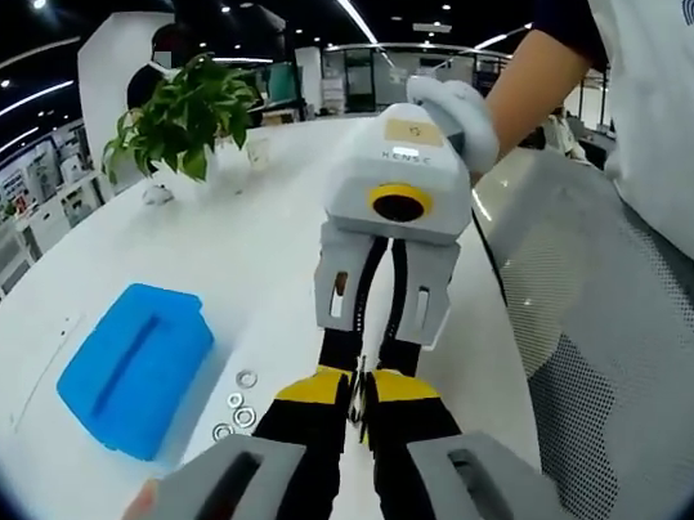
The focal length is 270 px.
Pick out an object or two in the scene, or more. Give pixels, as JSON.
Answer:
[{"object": "grey mesh chair", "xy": [605, 364]}]

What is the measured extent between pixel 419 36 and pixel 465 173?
648.1 cm

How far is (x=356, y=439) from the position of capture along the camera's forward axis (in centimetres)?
16.5

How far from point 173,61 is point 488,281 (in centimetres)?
164.0

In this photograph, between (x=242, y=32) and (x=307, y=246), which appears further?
(x=242, y=32)

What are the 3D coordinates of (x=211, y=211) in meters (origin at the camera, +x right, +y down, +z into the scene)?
(-0.281, -0.098, 0.507)

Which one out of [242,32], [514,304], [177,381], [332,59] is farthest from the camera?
[332,59]

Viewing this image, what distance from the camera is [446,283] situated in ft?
0.492

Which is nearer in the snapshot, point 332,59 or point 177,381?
point 177,381

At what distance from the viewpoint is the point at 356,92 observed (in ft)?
18.191

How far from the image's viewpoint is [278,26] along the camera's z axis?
129.3 cm

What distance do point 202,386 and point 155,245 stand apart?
0.347m

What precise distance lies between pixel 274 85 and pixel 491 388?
181.4 centimetres

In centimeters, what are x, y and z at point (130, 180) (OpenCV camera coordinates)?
(-189.2, -66.1, 172.5)

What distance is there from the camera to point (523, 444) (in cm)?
13.5

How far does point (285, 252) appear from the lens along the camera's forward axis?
0.367 meters

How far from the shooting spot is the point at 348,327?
0.148 meters

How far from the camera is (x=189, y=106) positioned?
384 mm
